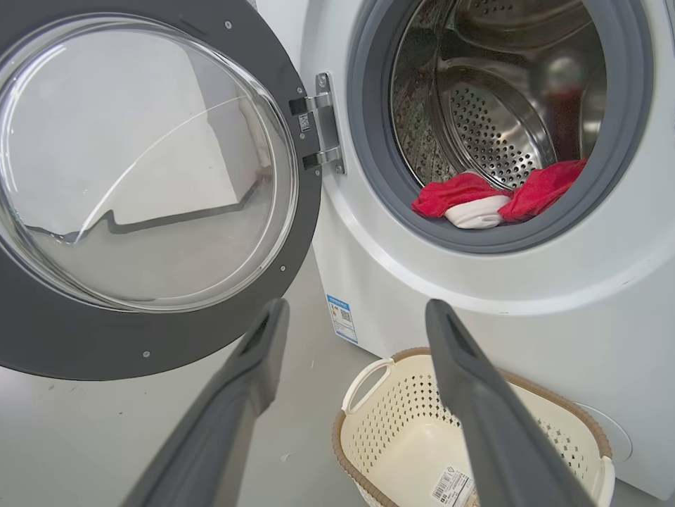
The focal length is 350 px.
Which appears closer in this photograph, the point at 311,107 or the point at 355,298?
the point at 311,107

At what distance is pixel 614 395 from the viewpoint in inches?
14.55

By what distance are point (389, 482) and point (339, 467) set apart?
81mm

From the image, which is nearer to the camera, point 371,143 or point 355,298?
point 371,143

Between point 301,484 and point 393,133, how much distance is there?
55.0 cm

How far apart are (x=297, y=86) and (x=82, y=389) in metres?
0.824

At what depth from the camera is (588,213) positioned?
0.333m

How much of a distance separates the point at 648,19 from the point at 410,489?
57.2 cm

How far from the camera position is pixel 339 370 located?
712 millimetres

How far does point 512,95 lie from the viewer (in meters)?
0.640

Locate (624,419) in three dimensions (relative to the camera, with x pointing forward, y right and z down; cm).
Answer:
(37.3, 32.5, 18.8)

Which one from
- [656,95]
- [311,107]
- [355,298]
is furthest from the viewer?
[355,298]

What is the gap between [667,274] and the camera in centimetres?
28.6

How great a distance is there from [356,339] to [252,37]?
560 mm

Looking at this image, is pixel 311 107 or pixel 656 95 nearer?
pixel 656 95

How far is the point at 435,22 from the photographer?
56.9cm

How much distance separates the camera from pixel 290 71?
0.453 m

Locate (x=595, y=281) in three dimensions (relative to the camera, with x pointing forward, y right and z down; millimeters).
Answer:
(346, 267, 29)

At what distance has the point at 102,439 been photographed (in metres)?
0.663

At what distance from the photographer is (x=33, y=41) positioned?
0.916 feet

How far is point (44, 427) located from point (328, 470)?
2.034ft

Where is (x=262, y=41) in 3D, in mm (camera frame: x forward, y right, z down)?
(420, -92, -261)

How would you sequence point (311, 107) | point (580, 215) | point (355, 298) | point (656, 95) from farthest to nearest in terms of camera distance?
point (355, 298)
point (311, 107)
point (580, 215)
point (656, 95)
